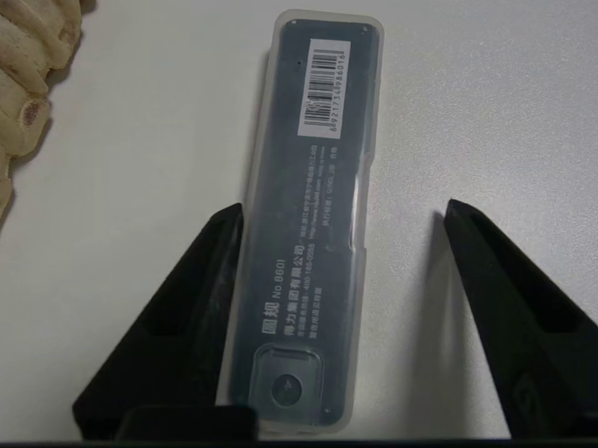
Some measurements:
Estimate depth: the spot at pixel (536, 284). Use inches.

3.4

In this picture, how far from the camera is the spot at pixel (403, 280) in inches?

4.8

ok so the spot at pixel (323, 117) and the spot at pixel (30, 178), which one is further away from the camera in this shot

spot at pixel (30, 178)

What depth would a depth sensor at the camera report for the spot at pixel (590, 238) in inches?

4.7

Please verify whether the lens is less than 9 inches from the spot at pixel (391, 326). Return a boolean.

True

